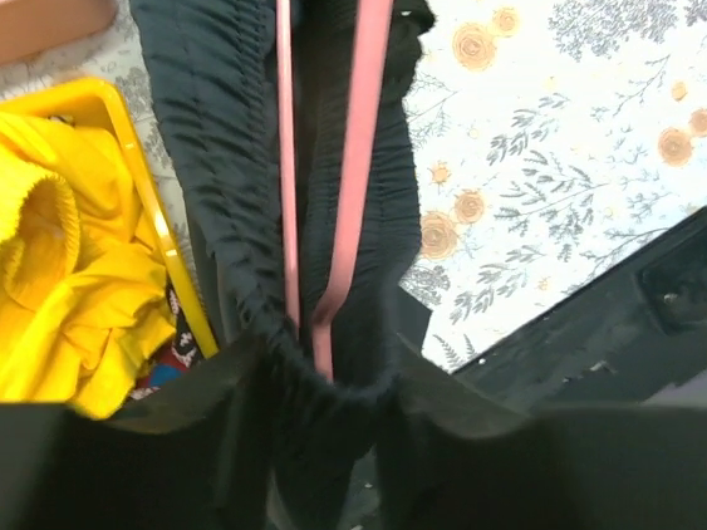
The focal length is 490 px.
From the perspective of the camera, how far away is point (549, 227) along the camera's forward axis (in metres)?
0.45

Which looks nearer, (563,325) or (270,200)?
(270,200)

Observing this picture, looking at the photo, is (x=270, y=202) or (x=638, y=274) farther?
(x=638, y=274)

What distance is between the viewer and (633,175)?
1.548 ft

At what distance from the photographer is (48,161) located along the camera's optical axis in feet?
0.93

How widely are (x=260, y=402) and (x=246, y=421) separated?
0.046ft

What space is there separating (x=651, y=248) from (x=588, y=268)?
7.0cm

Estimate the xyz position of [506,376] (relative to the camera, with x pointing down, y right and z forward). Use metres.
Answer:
(0.097, 0.133, 0.436)

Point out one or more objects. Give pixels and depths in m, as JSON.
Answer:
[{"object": "gathered waistband", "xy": [212, 145], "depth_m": 0.123}, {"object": "yellow basket", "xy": [148, 207], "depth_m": 0.315}]

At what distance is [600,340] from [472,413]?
0.44 meters

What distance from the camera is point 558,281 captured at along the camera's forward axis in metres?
0.45

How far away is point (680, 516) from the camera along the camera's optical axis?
30 mm

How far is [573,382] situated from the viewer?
0.45 metres

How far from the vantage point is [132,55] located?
37.0cm

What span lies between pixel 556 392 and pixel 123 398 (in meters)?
0.36

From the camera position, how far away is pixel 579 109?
0.46m

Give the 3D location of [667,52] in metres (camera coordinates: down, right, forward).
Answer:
(-0.205, 0.302, 0.485)
